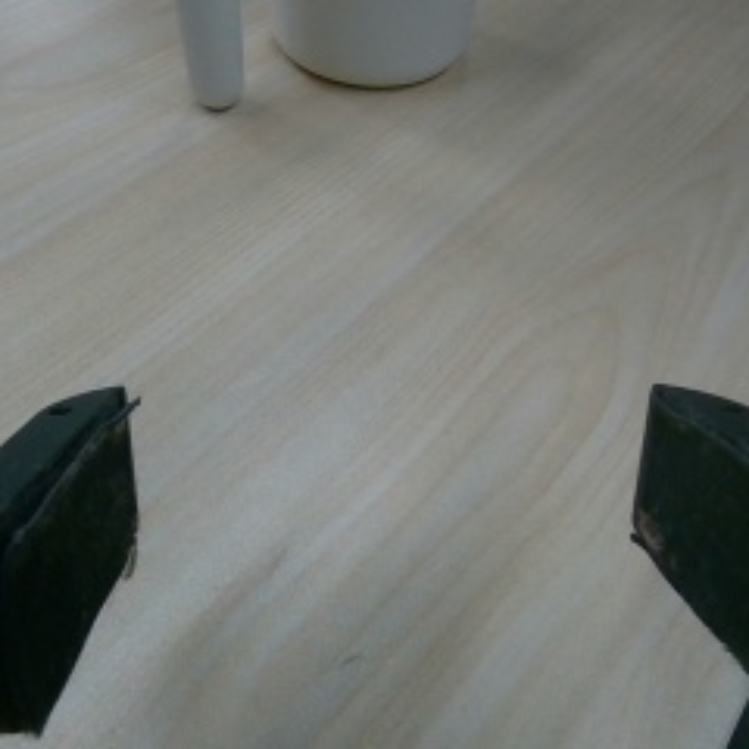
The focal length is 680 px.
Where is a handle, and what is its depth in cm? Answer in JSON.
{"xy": [210, 48], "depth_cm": 19.7}
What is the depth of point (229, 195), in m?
0.195
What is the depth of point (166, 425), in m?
0.150
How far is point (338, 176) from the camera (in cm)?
20.2
